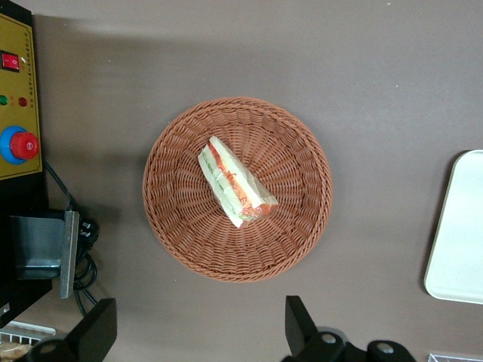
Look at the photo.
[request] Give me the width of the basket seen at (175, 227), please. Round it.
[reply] 11 inches
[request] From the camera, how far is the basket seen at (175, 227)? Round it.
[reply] 19 inches
